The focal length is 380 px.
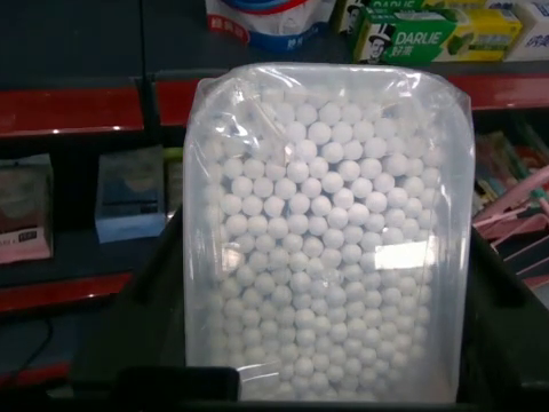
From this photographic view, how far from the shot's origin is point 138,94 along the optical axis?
342mm

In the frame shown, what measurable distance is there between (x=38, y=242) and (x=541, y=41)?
78.7 cm

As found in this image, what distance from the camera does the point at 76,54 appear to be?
34.9 centimetres

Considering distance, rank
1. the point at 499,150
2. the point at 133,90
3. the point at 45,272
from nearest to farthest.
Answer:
the point at 133,90 < the point at 45,272 < the point at 499,150

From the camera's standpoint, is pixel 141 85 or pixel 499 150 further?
pixel 499 150

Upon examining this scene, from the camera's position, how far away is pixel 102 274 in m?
0.675

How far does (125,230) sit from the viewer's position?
0.689 metres

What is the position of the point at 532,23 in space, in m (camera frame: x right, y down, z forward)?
(0.288, -0.204, 0.409)

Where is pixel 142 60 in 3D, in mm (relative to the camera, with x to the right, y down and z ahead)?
(-125, -139, 359)

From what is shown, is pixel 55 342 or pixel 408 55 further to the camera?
pixel 55 342

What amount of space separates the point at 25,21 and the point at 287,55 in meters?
0.257

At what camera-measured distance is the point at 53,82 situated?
12.82 inches

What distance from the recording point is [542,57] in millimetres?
455

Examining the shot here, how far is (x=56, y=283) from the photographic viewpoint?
2.159 ft

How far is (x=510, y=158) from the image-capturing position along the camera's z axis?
91.6cm

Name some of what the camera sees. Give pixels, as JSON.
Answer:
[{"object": "bead tub", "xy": [331, 196]}]

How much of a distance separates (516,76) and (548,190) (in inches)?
24.35

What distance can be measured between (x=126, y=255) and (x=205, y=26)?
1.489 feet
